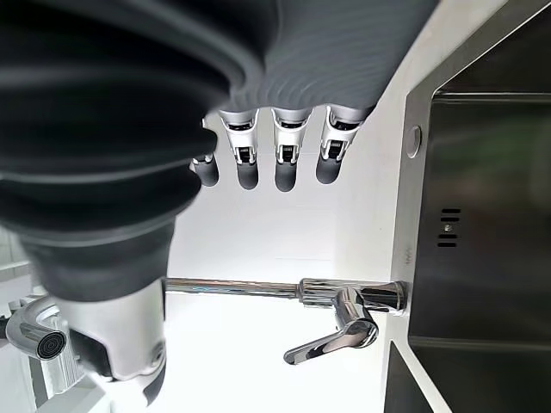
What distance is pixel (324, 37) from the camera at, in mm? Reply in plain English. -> From where the picture was taken, pixel (324, 37) is about 64 millimeters away.
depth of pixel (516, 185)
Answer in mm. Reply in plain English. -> The estimated depth of pixel (516, 185) from the camera is 264 millimeters.
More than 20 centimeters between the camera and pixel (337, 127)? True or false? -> False.
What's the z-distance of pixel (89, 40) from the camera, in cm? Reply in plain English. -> In camera coordinates, pixel (89, 40) has a depth of 4.1 centimeters.
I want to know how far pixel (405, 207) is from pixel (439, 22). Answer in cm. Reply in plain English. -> The real-world distance between pixel (405, 207) and pixel (439, 22) is approximately 19.7 centimeters.
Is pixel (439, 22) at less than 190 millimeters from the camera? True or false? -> False.
